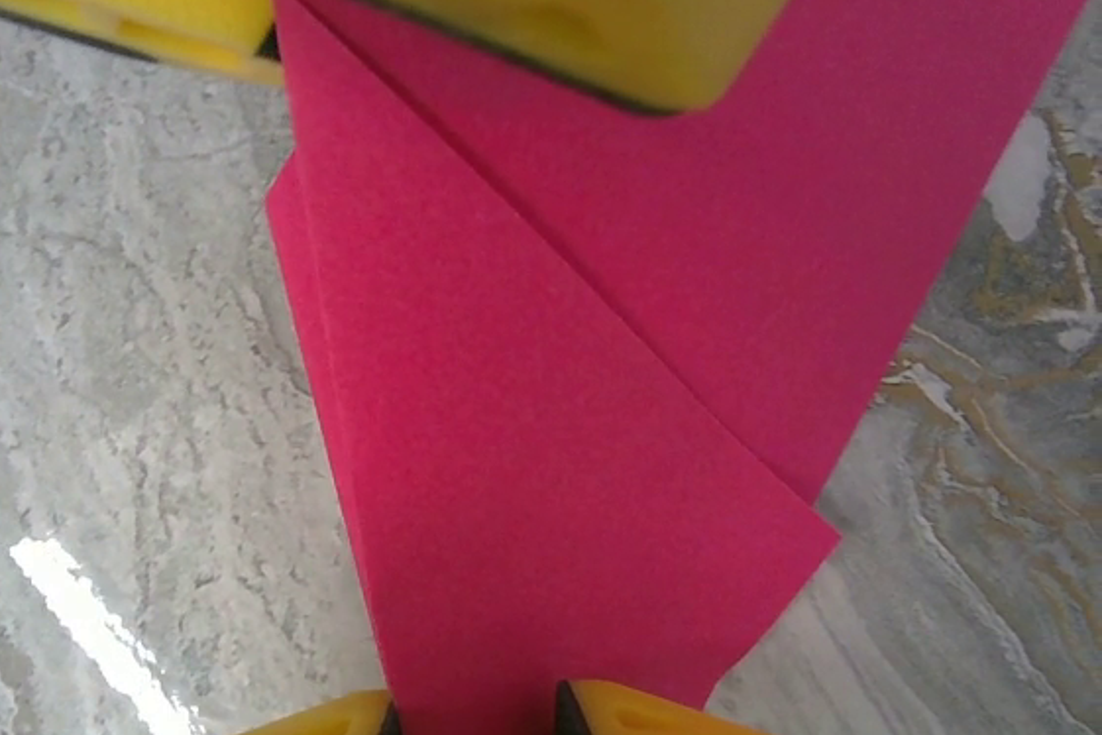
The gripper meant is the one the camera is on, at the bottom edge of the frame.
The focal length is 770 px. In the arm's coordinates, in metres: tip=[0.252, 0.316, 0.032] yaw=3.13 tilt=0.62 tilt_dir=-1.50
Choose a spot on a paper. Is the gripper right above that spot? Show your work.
Paper: at (598, 331)
Spot straight below the gripper: (486, 714)
Error right in the picture ≈ 0.015 m
Error up in the picture ≈ 0.048 m
Picture right, in the arm's axes = (cos(yaw), sin(yaw)) = (cos(3.13), sin(3.13)) = (-1.000, 0.012)
Picture up, in the arm's axes = (-sin(yaw), cos(yaw)) = (-0.012, -1.000)
Move = error right × picture right + error up × picture up = 0.015 × (-1.000, 0.012) + 0.048 × (-0.012, -1.000) = (-0.016, -0.048) m
Goal = tip + move = (0.252, 0.316) + (-0.016, -0.048) = (0.236, 0.268) m
Distance to move = √((-0.016)² + (-0.048)²) = 0.051 m
Lined up (within 0.02 m)? 0.051 ≥ 0.02, so no
